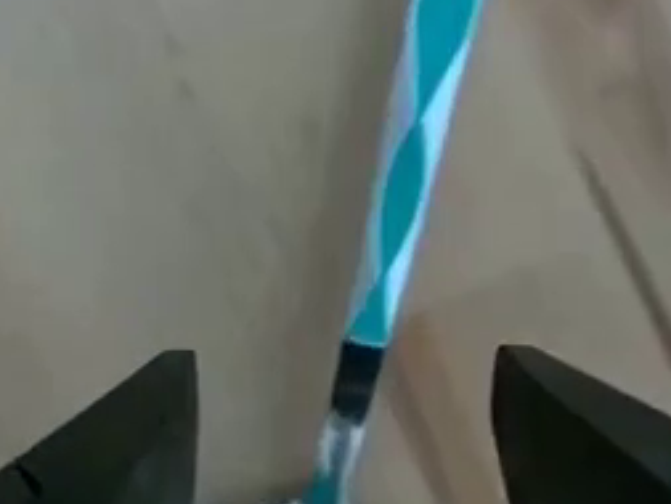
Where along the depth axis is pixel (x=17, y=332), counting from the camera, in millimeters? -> 143
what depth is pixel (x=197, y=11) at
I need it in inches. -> 5.6
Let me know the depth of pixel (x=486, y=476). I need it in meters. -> 0.143
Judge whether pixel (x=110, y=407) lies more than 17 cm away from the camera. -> No
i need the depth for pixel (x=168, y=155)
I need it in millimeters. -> 143
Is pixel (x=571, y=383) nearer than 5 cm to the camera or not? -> No
